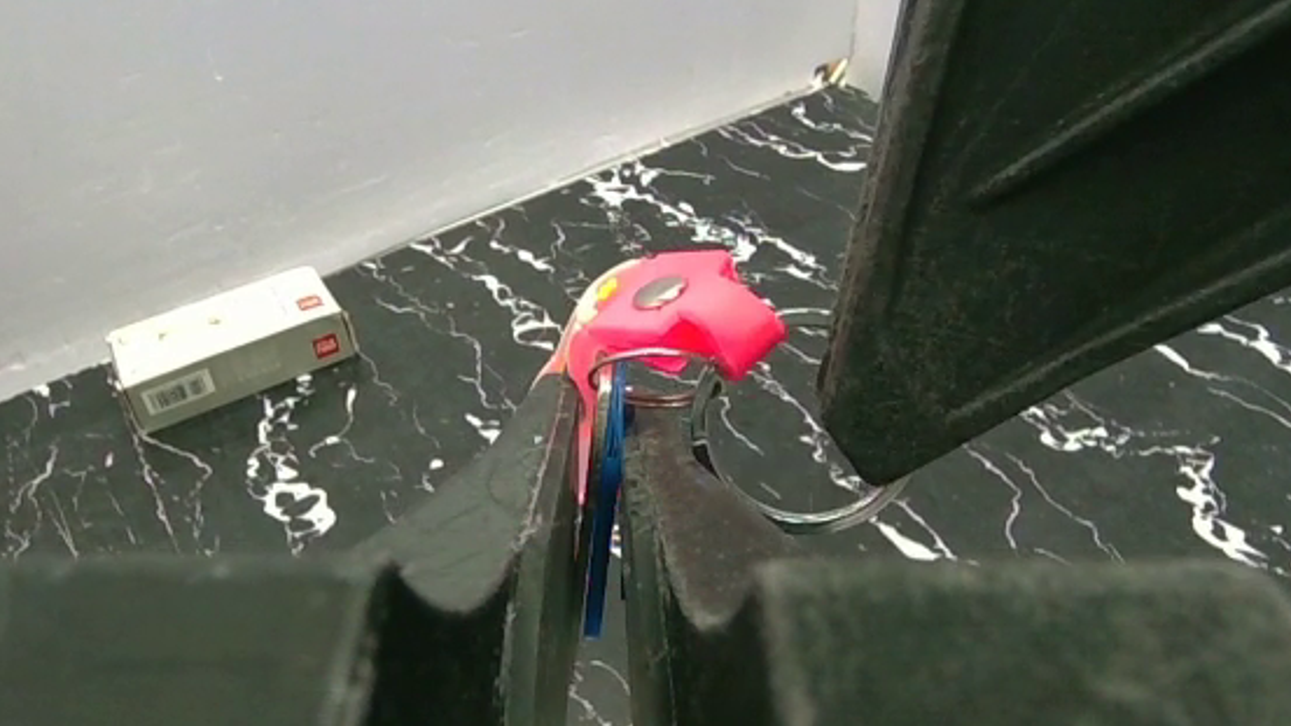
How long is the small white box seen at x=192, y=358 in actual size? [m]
0.111 m
